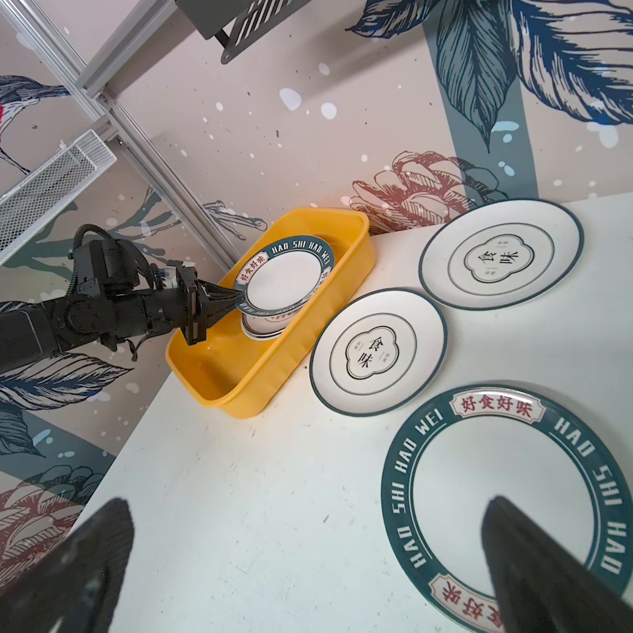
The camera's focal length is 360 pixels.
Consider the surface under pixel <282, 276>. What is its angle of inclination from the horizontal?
roughly 8 degrees
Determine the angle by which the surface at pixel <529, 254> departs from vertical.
roughly 88 degrees
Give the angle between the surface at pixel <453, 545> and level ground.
roughly 7 degrees
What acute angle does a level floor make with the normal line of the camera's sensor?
roughly 38 degrees
